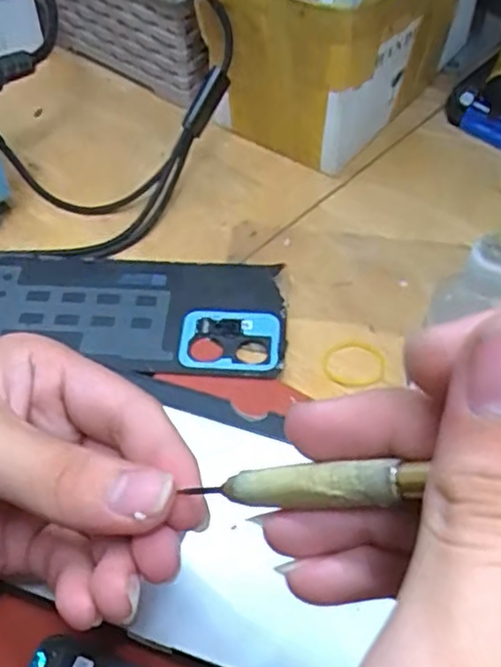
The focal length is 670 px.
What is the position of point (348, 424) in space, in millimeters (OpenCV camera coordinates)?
(20, 19, 138)

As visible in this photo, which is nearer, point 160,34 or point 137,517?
point 137,517

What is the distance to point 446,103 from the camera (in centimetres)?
44.7

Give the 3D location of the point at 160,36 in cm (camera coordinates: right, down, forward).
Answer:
(-5.3, -17.0, 42.0)

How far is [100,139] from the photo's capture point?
1.426 feet

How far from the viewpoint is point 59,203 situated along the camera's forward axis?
1.309ft

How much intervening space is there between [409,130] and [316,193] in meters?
0.09

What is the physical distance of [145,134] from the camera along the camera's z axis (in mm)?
426

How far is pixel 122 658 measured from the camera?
0.22 meters

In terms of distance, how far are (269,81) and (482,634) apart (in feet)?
1.13

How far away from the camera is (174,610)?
23.7 centimetres

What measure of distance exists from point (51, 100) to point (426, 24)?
0.23 m

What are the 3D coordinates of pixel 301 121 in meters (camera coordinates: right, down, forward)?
(0.028, -0.115, 0.393)

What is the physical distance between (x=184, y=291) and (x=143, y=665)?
0.603 ft

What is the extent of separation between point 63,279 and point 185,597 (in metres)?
0.18

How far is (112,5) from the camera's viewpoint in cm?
42.8

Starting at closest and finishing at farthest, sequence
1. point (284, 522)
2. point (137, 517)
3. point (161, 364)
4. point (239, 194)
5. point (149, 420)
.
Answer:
point (284, 522)
point (137, 517)
point (149, 420)
point (161, 364)
point (239, 194)

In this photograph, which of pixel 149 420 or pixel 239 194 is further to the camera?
pixel 239 194

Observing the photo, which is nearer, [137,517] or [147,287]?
[137,517]

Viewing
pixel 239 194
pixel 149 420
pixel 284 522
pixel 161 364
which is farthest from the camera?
pixel 239 194

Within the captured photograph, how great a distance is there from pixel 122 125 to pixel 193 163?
0.06 metres

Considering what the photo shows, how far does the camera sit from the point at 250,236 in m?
0.38

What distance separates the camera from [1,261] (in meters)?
0.36
